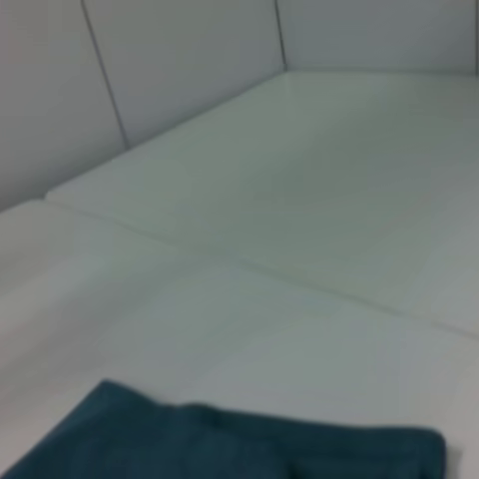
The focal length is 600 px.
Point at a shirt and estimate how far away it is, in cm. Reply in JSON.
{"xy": [220, 445], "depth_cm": 39.7}
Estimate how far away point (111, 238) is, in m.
0.717
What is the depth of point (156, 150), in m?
0.964
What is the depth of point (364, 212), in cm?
64.9
